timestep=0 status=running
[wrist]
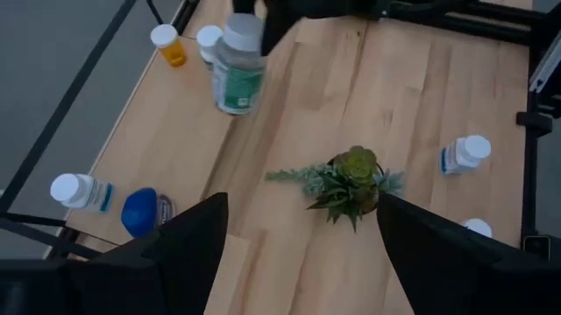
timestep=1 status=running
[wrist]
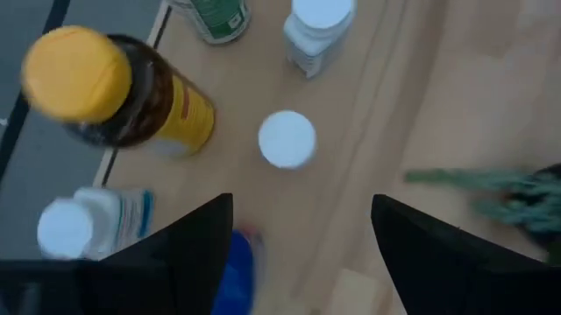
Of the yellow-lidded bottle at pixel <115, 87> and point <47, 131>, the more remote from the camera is point <47, 131>.
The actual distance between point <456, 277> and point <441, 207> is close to 262 mm.
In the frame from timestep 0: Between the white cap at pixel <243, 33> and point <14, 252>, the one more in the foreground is the white cap at pixel <243, 33>.
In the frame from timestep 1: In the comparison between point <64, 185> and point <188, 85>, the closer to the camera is point <188, 85>.
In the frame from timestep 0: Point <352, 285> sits 454 mm from the camera.
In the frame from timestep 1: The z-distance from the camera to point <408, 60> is 301 mm.
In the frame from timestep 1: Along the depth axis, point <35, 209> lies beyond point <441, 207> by 858 mm.
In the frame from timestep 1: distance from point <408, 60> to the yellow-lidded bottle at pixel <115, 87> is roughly 280 mm
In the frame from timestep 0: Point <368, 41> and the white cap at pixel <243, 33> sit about 404 mm from each other.
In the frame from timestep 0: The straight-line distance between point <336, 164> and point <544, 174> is 389 mm.
